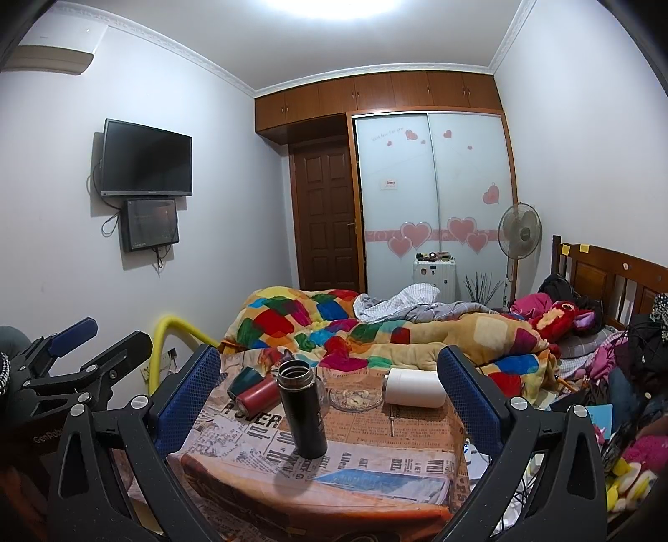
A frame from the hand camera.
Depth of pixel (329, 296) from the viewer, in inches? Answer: The depth is 56.5 in.
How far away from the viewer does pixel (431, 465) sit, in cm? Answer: Depth: 34.2 cm.
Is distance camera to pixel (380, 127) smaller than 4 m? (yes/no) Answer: yes
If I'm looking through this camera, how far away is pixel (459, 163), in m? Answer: It's 1.954 m away.
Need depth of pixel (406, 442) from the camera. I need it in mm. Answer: About 410 mm from the camera.
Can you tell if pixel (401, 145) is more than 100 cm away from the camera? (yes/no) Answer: yes
